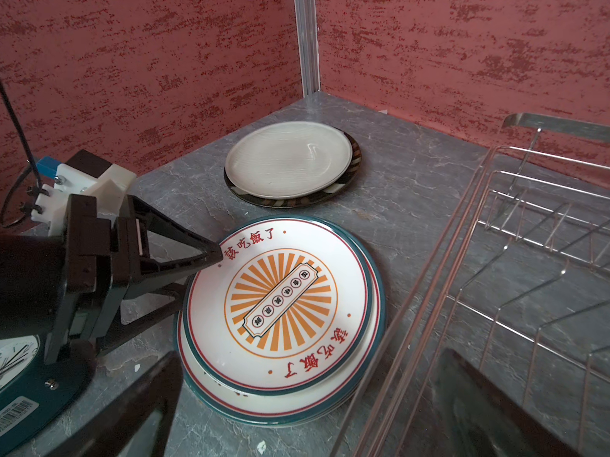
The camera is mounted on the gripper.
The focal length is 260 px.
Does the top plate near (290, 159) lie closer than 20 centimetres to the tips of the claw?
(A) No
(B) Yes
(A)
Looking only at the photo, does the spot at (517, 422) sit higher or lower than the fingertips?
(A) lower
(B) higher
(A)
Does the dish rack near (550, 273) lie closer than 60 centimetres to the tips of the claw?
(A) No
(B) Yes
(B)
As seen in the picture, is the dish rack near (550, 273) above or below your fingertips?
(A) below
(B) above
(B)
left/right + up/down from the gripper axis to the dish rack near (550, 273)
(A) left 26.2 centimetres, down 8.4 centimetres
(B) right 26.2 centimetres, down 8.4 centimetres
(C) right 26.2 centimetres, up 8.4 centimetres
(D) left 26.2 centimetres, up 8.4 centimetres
(B)
